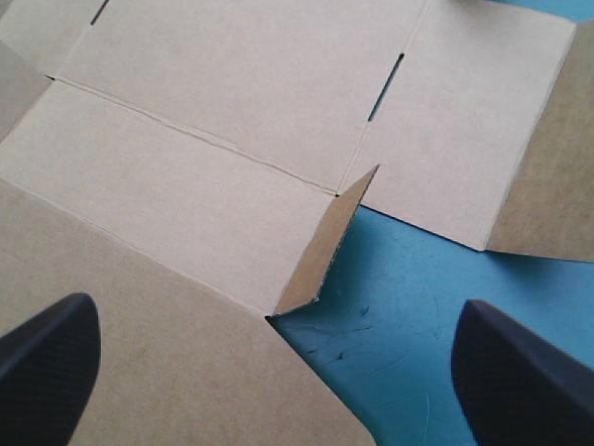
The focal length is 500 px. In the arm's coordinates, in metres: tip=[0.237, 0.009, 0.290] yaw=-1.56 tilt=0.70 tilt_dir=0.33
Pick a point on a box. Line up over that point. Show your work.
Box: pixel (213, 102)
Where the gripper would land: (354, 346)
Error right in the image ~ -0.107 m
Error up in the image ~ 0.187 m
Image right, in the arm's axes = (cos(yaw), sin(yaw)) = (cos(-1.56), sin(-1.56)) = (0.011, -1.000)
Image up, in the arm's axes = (-sin(yaw), cos(yaw)) = (1.000, 0.011)
Move = error right * image right + error up * image up = -0.107 * (0.011, -1.000) + 0.187 * (1.000, 0.011) = (0.186, 0.109) m
Goal = tip + move = (0.237, 0.009) + (0.186, 0.109) = (0.423, 0.118) m
Distance to move = sqrt(0.186**2 + 0.109**2) = 0.216 m
Lined up already (within 0.02 m)? 0.216 >= 0.02, so no
